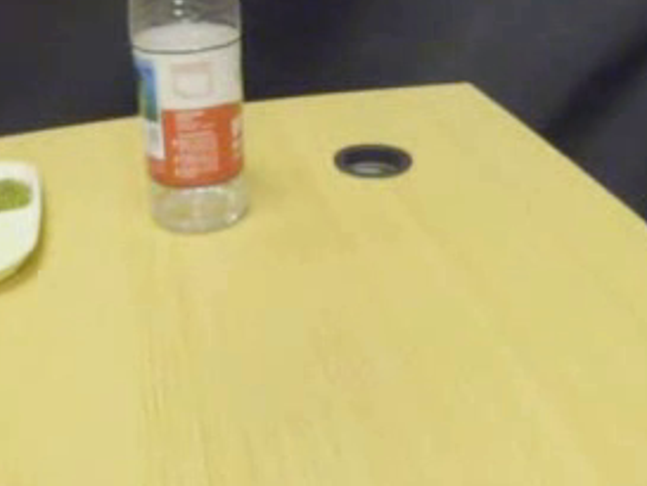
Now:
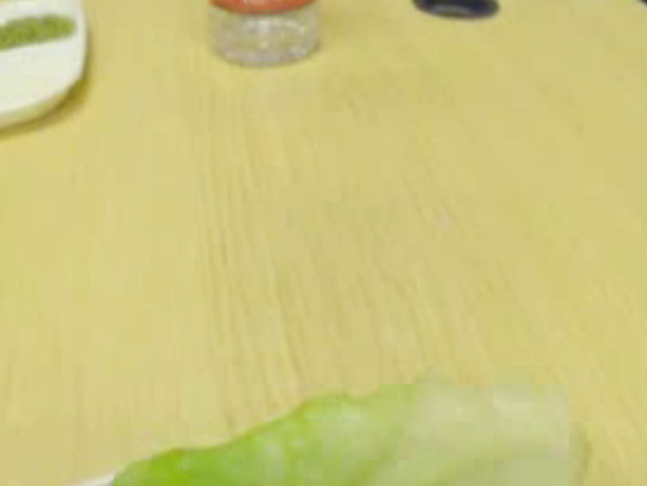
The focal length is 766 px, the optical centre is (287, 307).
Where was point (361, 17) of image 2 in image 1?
[287, 180]
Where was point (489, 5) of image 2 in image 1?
[405, 161]
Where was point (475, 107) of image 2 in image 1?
[383, 264]
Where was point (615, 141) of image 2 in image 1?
[510, 286]
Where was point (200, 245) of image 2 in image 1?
[137, 401]
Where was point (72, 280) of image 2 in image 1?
[30, 432]
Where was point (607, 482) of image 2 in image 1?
out of view
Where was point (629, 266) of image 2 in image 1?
[511, 404]
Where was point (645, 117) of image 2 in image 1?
[542, 259]
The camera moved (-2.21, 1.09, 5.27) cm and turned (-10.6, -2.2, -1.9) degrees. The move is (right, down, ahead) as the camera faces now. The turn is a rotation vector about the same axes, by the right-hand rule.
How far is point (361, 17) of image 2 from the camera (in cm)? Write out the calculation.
Match in image 1: (287, 180)
Lens distortion: too large to triangulate
Depth ≈ 45.7 cm
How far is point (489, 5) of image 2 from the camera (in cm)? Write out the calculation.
Match in image 1: (405, 161)
Lens distortion: too large to triangulate
Depth ≈ 47.2 cm
